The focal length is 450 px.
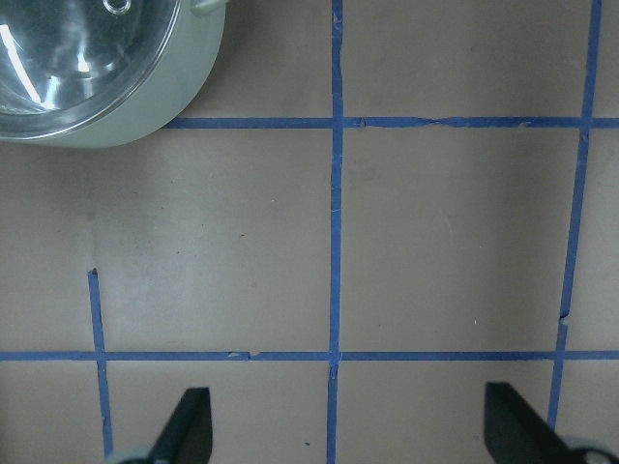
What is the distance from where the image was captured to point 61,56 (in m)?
0.37

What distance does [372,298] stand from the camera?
1.508ft

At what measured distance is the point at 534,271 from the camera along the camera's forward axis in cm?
45.4

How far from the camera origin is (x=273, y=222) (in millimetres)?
445

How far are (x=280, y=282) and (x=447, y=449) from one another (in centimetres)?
26.2

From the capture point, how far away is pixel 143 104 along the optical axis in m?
0.32

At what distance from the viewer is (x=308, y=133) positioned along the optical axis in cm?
42.9

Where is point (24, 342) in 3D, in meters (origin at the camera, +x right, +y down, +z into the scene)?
(-0.300, 0.116, 0.469)

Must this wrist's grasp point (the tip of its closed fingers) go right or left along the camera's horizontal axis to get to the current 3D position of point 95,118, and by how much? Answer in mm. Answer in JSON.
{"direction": "left", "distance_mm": 152}

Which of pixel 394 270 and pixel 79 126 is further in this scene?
pixel 394 270

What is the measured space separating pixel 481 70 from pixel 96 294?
43.6 cm

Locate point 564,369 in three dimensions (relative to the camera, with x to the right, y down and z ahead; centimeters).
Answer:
(26.7, 14.6, 47.4)

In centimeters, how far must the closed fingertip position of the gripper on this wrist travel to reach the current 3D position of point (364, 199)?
29.7

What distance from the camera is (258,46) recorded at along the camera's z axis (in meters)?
0.41

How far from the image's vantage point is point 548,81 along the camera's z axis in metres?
0.42

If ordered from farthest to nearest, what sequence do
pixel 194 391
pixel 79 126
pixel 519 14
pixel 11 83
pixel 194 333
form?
pixel 194 333, pixel 519 14, pixel 11 83, pixel 79 126, pixel 194 391

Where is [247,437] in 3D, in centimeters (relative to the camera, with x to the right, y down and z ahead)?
(-7.0, 22.4, 48.9)

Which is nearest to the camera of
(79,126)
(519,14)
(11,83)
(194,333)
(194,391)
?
(194,391)

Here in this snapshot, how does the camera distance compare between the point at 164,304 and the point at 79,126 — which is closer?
the point at 79,126

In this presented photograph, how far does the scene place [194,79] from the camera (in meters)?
0.36

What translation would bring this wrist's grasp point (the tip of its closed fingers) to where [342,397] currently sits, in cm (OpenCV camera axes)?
(2.2, 11.9, 32.0)

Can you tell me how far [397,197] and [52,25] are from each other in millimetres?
332

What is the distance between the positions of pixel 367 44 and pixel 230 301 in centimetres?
28.1

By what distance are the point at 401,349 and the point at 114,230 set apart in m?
0.32

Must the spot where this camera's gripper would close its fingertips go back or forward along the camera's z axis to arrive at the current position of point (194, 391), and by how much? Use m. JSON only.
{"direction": "back", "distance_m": 0.020}

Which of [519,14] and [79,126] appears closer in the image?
[79,126]

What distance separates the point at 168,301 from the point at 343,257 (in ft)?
0.60
